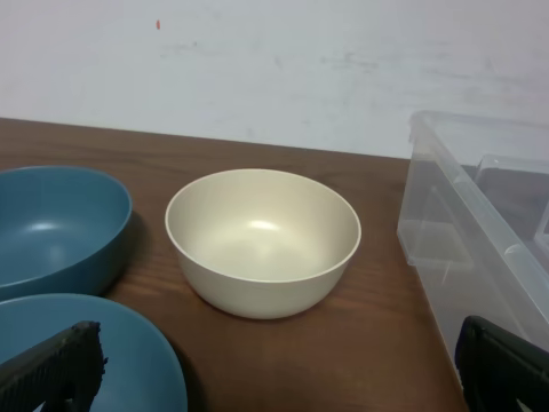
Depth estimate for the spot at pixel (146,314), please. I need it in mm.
295 mm from the camera.
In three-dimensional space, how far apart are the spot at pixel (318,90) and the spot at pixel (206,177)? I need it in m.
About 0.287 m.
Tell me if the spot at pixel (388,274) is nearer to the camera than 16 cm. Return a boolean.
false
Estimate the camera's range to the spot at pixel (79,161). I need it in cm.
Depth: 50.3 cm.
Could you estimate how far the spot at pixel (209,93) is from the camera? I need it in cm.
Somewhere near 57.4 cm.
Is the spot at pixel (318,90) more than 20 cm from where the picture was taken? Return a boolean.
true
